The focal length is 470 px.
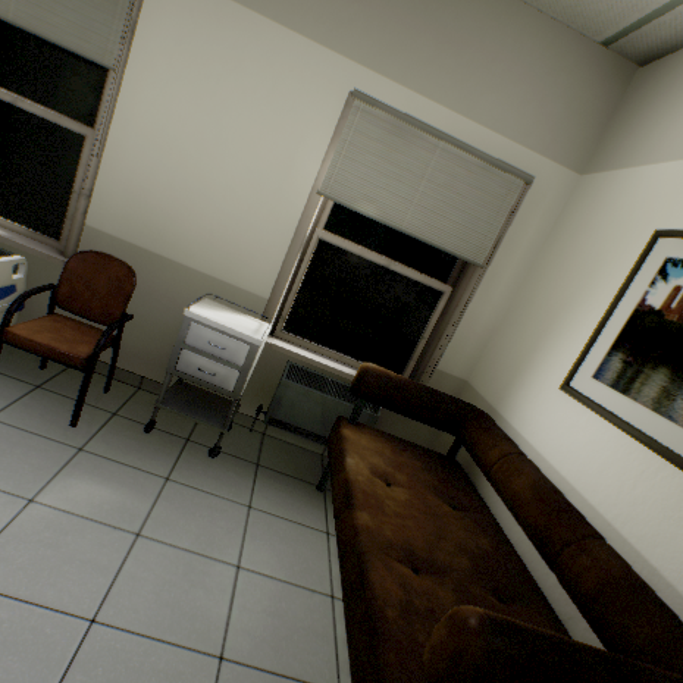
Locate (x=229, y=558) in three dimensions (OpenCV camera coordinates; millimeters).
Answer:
(-554, 1078, 2227)

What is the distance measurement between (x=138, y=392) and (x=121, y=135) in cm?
175

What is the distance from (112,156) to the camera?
3087mm

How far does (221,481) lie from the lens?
2804 mm

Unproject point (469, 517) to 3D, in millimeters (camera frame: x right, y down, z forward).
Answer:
(684, 961, 2523)

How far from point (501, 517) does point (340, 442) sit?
0.99 meters

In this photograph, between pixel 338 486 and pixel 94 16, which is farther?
pixel 94 16

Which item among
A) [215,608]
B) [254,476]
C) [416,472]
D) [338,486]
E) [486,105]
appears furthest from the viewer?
[486,105]

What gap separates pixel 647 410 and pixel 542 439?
63cm

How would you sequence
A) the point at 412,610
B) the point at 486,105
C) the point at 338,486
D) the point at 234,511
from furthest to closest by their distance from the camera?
the point at 486,105 > the point at 234,511 > the point at 338,486 > the point at 412,610

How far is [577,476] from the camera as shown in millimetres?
2229

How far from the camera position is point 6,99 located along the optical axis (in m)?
3.05

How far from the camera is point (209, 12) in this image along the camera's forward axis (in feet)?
9.67

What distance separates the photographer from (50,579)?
5.62 feet

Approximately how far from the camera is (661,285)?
2.24 metres

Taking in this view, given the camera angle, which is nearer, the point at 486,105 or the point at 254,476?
the point at 254,476

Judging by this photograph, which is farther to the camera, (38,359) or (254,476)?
(38,359)

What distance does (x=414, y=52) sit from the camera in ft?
10.2

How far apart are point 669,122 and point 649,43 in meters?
0.60

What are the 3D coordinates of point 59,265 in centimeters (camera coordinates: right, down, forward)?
(-198, -52, 322)

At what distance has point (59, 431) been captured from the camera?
8.48 ft

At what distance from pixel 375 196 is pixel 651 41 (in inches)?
69.0

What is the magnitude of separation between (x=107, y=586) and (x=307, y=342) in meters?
2.17
